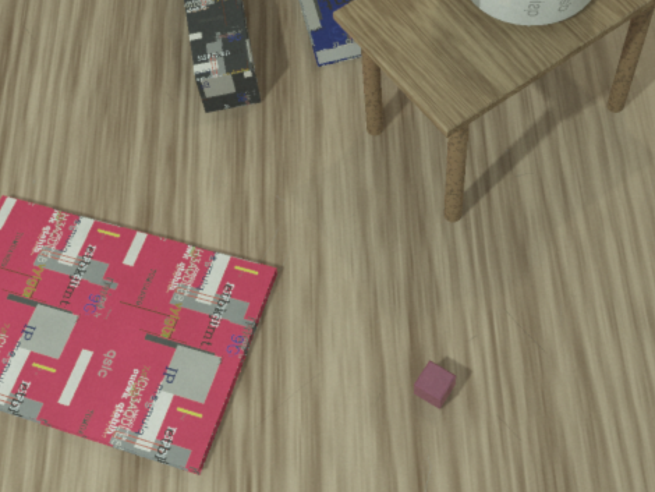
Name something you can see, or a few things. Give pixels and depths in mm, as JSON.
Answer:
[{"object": "box", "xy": [213, 0], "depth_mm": 756}, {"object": "book", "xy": [96, 331], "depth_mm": 671}, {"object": "cube", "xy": [434, 385], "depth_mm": 626}]

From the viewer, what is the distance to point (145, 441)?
63.4 cm

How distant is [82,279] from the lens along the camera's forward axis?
690mm

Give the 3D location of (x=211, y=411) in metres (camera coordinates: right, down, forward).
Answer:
(-0.074, 0.105, 0.639)

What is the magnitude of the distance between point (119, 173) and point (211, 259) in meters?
0.109

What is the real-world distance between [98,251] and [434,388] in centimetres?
25.1

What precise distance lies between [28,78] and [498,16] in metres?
0.386

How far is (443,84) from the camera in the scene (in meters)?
0.592

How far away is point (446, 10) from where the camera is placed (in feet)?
2.025

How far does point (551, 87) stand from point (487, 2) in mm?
167

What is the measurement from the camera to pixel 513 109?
0.740 metres

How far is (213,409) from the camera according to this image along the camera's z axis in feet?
2.100

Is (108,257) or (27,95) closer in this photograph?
(108,257)

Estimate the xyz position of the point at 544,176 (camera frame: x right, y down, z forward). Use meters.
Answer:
(0.152, -0.049, 0.711)

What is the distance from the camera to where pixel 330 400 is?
647 millimetres

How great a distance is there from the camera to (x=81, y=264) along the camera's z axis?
69.6 centimetres
